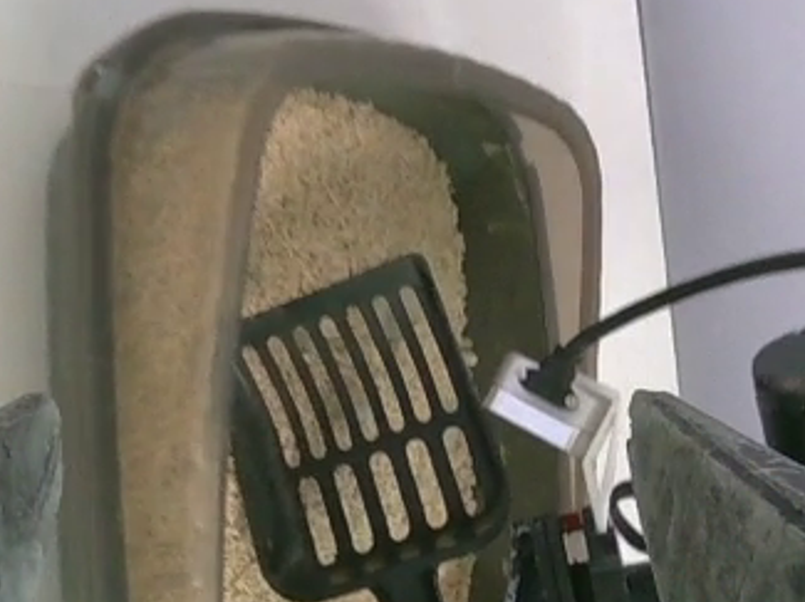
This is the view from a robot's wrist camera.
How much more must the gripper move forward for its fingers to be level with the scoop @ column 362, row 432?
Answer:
Roughly 118 millimetres.
